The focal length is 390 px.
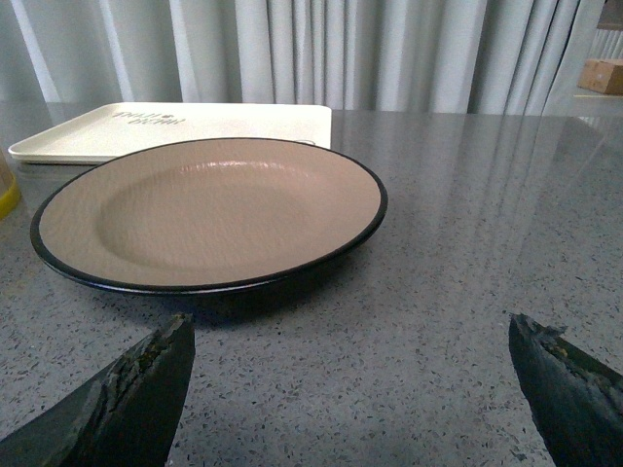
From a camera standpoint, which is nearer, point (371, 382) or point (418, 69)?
point (371, 382)

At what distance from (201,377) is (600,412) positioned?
16.1 centimetres

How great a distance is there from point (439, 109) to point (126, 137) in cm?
51.9

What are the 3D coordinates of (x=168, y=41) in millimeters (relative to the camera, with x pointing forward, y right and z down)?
(688, -256, -353)

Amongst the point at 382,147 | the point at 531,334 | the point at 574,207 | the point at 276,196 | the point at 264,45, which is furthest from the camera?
the point at 264,45

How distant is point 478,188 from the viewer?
0.40 m

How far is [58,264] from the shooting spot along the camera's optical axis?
19.1 cm

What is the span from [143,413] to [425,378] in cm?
14.7

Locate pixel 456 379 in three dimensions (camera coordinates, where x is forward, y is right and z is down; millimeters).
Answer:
(187, 70, 69)

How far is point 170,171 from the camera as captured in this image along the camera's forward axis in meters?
0.33

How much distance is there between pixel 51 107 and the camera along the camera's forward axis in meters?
0.70

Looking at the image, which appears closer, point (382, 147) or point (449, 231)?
point (449, 231)

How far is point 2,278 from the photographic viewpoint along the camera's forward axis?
0.832ft

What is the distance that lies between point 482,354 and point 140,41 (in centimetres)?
73.6

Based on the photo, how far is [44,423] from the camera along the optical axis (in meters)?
0.06

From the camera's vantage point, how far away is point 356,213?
0.820 feet

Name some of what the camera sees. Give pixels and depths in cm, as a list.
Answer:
- plate (210, 209): 30.6 cm
- tray (175, 126): 57.7 cm

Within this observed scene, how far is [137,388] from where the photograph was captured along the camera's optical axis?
0.07 m
